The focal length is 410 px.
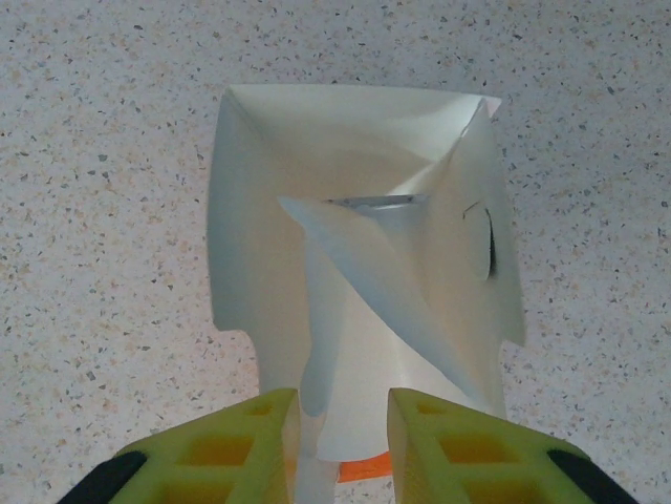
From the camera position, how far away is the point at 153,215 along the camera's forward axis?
0.201 metres

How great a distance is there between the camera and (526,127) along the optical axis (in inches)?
8.43

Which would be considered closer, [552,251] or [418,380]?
[418,380]

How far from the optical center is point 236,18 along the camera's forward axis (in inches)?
8.30

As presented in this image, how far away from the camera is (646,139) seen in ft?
0.712

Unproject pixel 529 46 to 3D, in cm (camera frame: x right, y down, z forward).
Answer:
(10.4, -11.2, 21.8)

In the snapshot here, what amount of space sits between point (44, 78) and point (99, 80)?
2.7 centimetres

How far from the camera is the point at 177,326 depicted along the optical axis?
7.75 inches

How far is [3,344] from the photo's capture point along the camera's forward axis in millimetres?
192

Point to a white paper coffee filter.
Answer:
[358,303]

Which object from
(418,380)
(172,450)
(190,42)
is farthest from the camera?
(190,42)

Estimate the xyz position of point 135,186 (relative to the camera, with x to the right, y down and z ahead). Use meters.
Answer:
(-0.099, -0.034, 0.201)

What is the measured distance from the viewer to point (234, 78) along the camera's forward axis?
8.19 inches

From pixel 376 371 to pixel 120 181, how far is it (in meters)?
0.155

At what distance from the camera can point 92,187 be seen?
20.0cm

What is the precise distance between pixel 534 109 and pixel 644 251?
0.094 metres

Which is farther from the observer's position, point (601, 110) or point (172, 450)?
point (601, 110)

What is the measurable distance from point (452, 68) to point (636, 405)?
19.6cm
